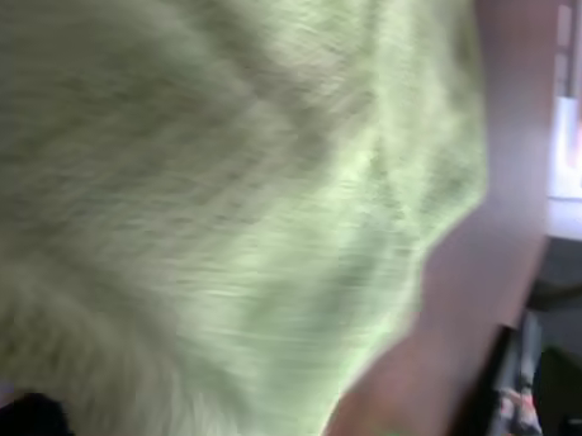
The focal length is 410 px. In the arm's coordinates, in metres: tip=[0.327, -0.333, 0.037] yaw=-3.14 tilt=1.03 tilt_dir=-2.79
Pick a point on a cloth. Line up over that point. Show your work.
Cloth: at (188, 178)
Where the gripper would land: (220, 322)
Offset right in the picture ~ -0.004 m
Offset up in the picture ~ 0.041 m
Picture right, in the arm's axes = (cos(yaw), sin(yaw)) = (cos(-3.14), sin(-3.14)) = (-1.000, -0.002)
Picture up, in the arm's axes = (-sin(yaw), cos(yaw)) = (0.002, -1.000)
Move = offset right * picture right + offset up * picture up = -0.004 * (-1.000, -0.002) + 0.041 * (0.002, -1.000) = (0.004, -0.041) m
Target = tip + move = (0.327, -0.333) + (0.004, -0.041) = (0.331, -0.374) m
Distance to move = sqrt(0.004**2 + (-0.041)**2) = 0.041 m
Lined up before moving (within 0.02 m)? 0.041 >= 0.02, so no
